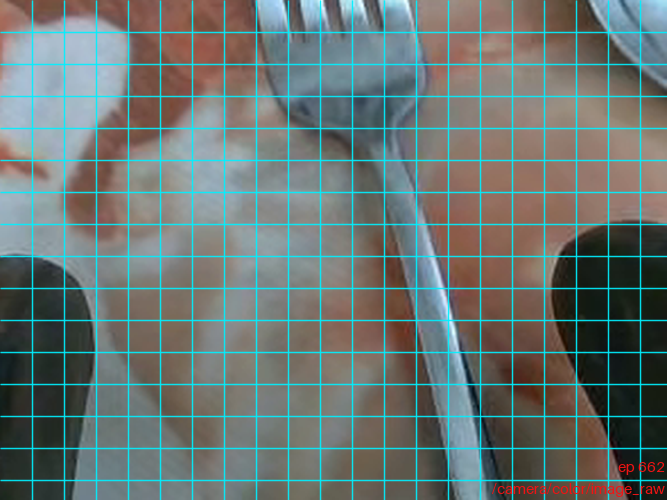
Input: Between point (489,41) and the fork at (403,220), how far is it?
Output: That's roughly 3.8 cm.
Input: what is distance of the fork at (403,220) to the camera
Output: About 12.5 cm.
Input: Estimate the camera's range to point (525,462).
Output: Roughly 11.1 cm.
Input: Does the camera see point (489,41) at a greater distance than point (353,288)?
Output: yes
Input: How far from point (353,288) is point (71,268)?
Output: My estimate is 4.0 cm.
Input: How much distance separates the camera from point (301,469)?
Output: About 11.1 cm from the camera.
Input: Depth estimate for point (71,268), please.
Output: It's roughly 12.7 cm from the lens.
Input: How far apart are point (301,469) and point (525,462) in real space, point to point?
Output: ~2.7 cm
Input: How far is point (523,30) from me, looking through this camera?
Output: About 14.7 cm from the camera.
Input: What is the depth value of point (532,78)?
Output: Looks like 14.2 cm.
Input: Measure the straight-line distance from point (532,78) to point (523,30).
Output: It's about 1.0 cm.
